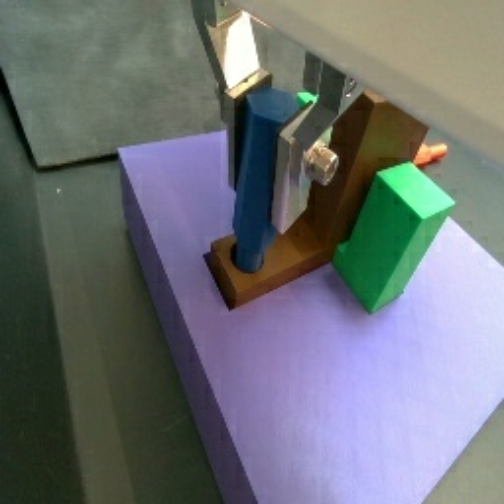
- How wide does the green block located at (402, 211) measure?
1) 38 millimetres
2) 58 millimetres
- 1
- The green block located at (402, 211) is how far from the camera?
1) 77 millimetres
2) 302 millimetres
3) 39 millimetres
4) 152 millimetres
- 4
